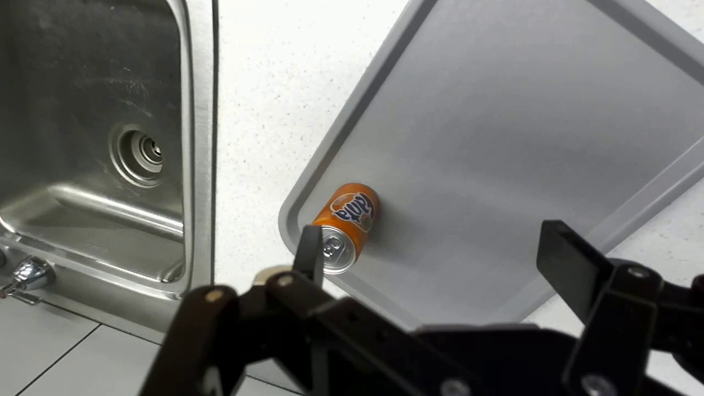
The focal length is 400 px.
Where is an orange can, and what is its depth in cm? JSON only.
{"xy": [345, 218], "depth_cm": 40.2}
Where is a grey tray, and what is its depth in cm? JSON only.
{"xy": [519, 121], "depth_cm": 40.0}
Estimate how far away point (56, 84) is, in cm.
56.6
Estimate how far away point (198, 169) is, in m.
0.501
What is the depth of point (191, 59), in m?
0.444
